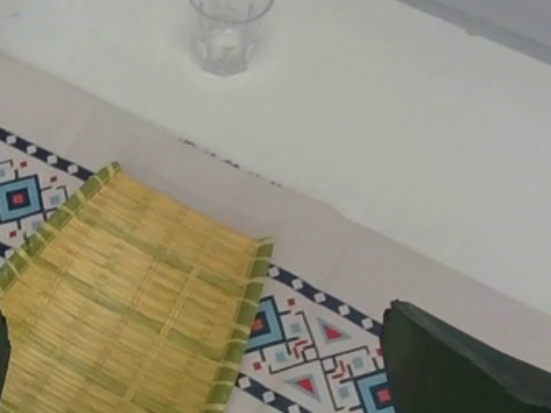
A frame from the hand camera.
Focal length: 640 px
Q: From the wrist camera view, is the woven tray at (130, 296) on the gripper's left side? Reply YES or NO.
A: YES
